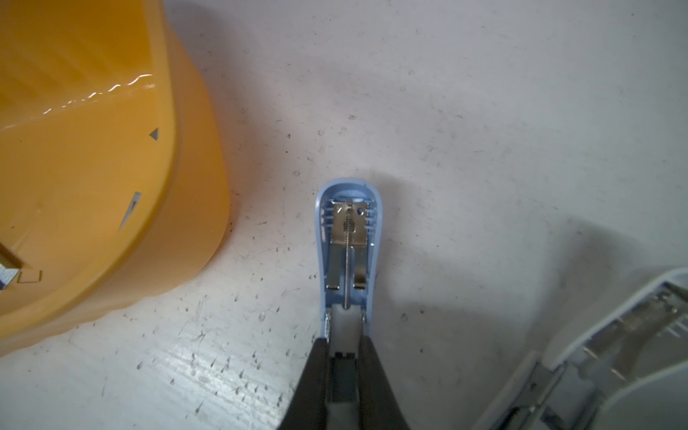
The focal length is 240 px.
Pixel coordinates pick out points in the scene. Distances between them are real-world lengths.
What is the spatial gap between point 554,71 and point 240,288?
0.746ft

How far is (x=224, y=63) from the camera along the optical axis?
0.168 m

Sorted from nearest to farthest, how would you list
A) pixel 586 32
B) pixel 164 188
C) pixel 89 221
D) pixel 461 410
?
pixel 164 188, pixel 461 410, pixel 89 221, pixel 586 32

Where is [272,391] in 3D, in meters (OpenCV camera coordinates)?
(-0.033, 0.080, 0.114)

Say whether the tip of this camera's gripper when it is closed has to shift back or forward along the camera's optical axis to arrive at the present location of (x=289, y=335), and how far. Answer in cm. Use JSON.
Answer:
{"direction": "forward", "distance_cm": 2.6}

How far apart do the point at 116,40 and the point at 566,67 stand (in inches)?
10.90

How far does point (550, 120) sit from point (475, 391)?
0.486ft

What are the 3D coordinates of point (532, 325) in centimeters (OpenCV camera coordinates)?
(9.2, 5.2, 11.7)

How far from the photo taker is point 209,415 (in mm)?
113

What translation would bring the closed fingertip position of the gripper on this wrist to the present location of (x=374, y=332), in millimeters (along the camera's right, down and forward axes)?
(17, 5, 25)

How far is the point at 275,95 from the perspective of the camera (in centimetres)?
15.9

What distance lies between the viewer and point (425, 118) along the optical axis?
150mm

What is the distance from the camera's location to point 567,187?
0.134 metres

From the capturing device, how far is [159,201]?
2.83 inches

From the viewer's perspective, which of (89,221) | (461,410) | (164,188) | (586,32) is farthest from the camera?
(586,32)

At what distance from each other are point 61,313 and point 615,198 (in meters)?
0.236

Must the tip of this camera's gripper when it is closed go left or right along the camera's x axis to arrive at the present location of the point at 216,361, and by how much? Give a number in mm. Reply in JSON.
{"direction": "left", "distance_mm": 61}

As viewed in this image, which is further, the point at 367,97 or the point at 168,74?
the point at 367,97

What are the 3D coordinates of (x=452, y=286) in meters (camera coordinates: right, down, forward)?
(0.056, 0.036, 0.123)

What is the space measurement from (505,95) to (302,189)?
13.8 cm

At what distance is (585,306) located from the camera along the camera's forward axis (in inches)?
4.64

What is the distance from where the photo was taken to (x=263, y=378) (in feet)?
0.380

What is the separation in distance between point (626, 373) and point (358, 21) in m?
0.225

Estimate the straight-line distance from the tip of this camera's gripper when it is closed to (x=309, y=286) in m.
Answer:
0.038

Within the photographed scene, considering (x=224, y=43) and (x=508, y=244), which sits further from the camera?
(x=224, y=43)

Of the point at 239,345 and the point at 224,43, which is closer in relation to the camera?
the point at 239,345

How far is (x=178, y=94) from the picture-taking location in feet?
0.279
